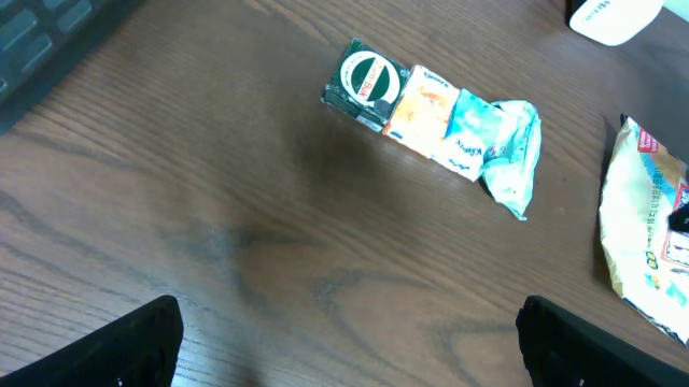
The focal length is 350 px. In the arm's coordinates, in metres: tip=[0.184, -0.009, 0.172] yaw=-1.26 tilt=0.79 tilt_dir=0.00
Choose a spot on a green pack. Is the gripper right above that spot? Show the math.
Green pack: at (362, 91)
Spot straight below the gripper: (273, 303)
Error right in the image ≈ 0.062 m
Error up in the image ≈ 0.177 m
Image right, in the arm's axes = (cos(yaw), sin(yaw)) = (cos(-1.26), sin(-1.26)) = (0.306, -0.952)
Image up, in the arm's axes = (-sin(yaw), cos(yaw)) = (0.952, 0.306)
Move = error right × image right + error up × image up = 0.062 × (0.306, -0.952) + 0.177 × (0.952, 0.306) = (0.187, -0.005) m
Target = tip + move = (0.184, -0.009) + (0.187, -0.005) = (0.371, -0.014) m
Distance to move = √(0.187² + (-0.005)²) = 0.187 m
Lined up (within 0.02 m)? 0.187 ≥ 0.02, so no
